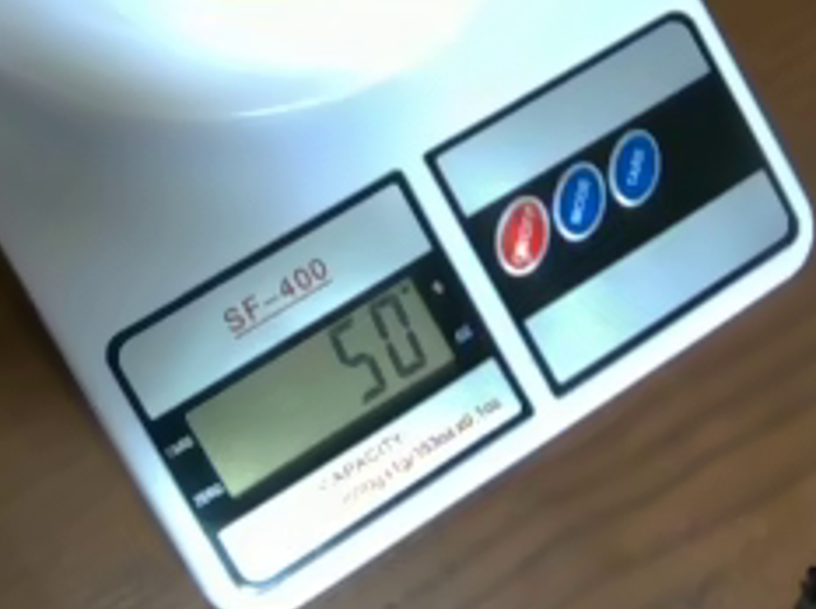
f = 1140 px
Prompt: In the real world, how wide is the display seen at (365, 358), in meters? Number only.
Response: 0.018

